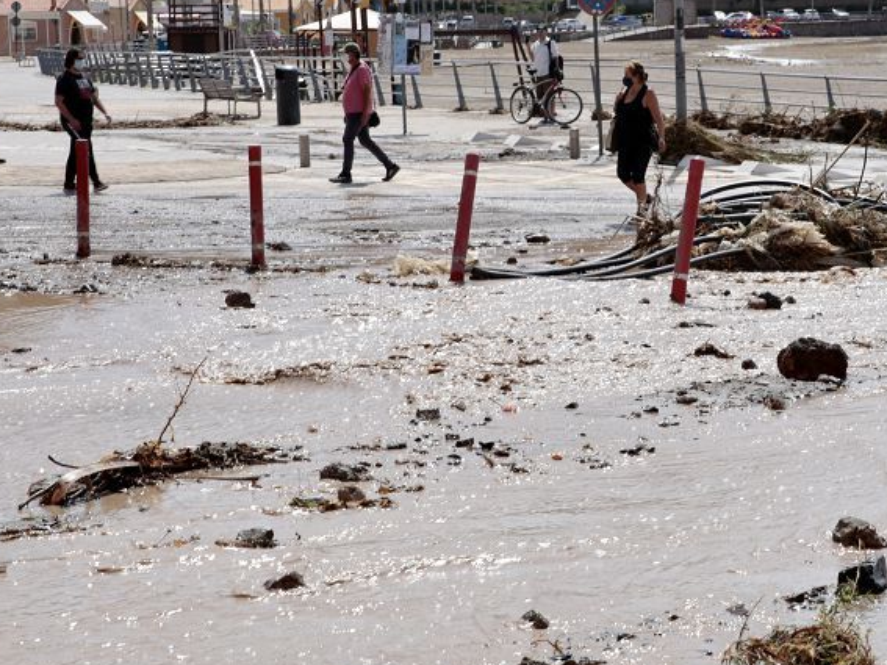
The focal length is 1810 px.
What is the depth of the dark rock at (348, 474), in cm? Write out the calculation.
Opposite edges: (319, 473), (369, 473)
Real span ≈ 21.5 cm
Span in pixels = 369 − 319 = 50 px
Distance = focal length × real span / span in pixels = 1810 × 21.5 / 50 = 778.3 cm
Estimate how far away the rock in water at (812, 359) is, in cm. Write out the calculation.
Opposite edges: (776, 359), (848, 359)
Real span ≈ 38.4 cm
Span in pixels = 848 − 776 = 72 px
Distance = focal length × real span / span in pixels = 1810 × 38.4 / 72 = 965.3 cm
